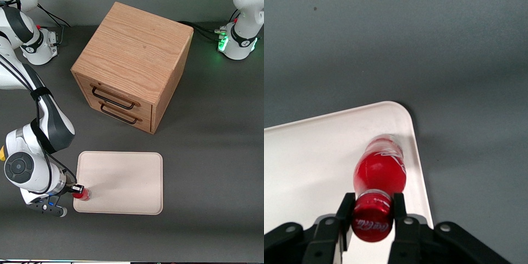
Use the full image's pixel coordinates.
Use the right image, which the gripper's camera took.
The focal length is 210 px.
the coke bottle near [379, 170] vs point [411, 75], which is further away Point [411, 75] is further.
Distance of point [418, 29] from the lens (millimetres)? Around 288 millimetres.
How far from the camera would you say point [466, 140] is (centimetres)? It's about 30.8 centimetres away.
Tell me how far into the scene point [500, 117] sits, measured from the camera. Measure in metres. I'd say 0.303 metres.
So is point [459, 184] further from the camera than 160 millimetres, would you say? Yes.
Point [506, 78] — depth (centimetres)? Estimated at 29.6 centimetres.
